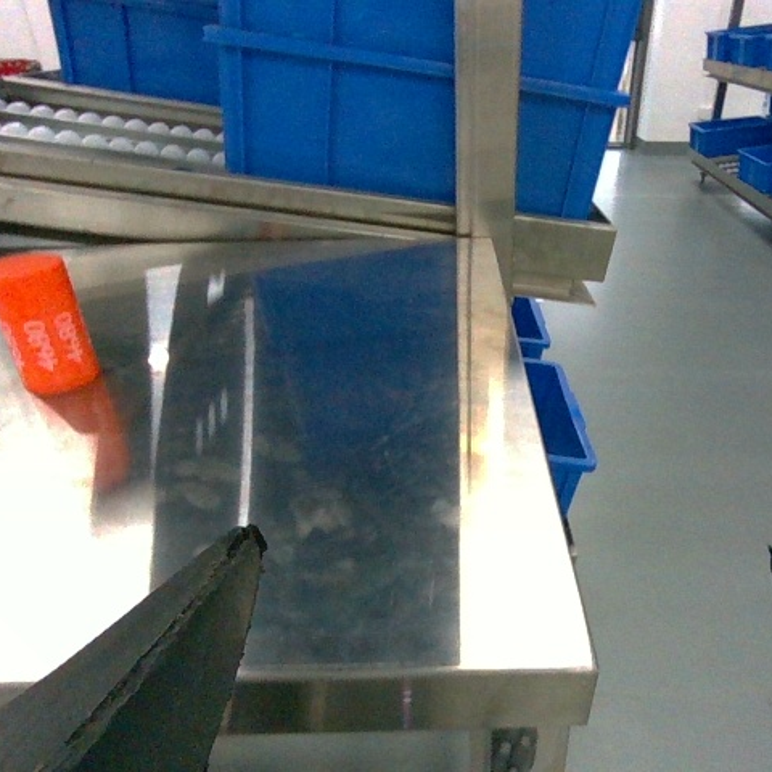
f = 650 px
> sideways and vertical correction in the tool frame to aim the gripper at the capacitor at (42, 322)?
279 mm left, 93 mm down
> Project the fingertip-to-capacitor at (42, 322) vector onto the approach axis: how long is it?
About 300 mm
